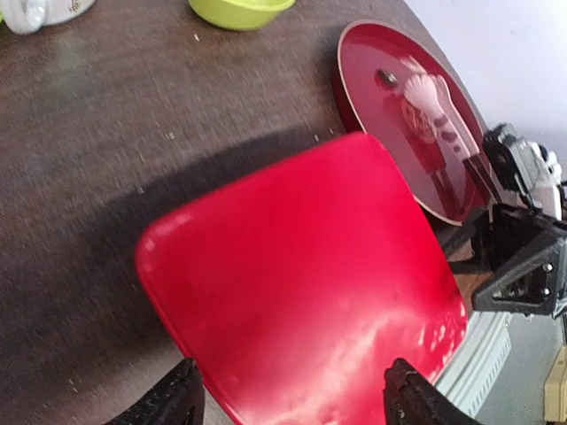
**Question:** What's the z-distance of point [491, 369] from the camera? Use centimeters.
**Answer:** 32 centimeters

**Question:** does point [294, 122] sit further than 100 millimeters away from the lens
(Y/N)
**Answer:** Y

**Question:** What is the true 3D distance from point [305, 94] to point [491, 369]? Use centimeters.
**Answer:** 43 centimeters

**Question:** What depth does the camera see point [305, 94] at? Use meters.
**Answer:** 0.28 meters

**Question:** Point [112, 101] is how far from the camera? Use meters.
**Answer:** 0.19 meters

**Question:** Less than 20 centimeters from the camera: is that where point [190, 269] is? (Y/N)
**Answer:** Y

